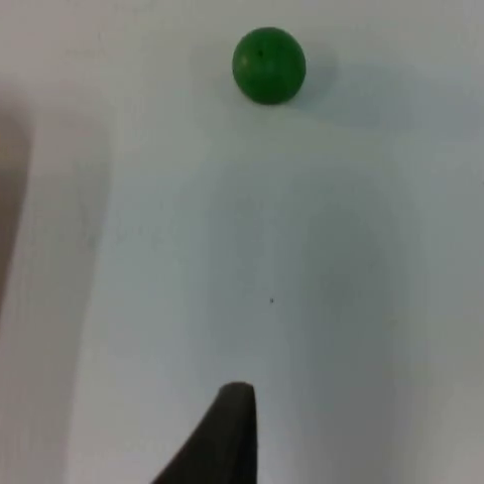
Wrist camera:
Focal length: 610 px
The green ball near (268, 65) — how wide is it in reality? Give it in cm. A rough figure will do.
4 cm.
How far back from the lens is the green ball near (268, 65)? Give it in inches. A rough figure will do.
14 in.
